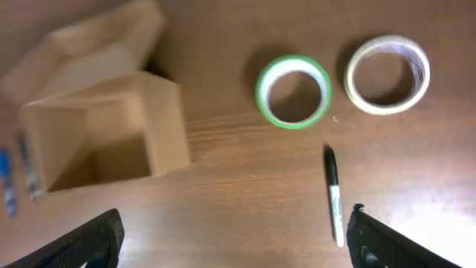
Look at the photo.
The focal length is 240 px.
three-part gripper move to the green tape roll seen at (290,63) - right by 69 mm, up by 23 mm and forward by 253 mm
tool tip to the pale tape roll seen at (389,44) - 329 mm
